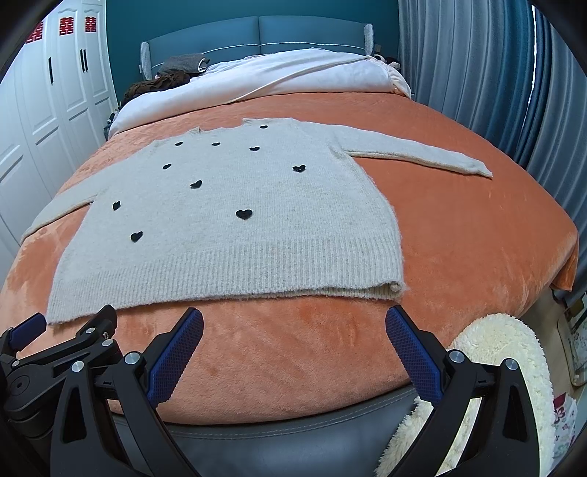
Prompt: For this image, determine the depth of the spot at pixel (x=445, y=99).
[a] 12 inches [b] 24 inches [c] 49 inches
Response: c

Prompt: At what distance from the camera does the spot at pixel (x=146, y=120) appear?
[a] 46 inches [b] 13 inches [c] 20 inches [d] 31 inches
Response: d

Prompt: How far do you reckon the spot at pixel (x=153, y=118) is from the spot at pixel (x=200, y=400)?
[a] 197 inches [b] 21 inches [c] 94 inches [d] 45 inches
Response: d

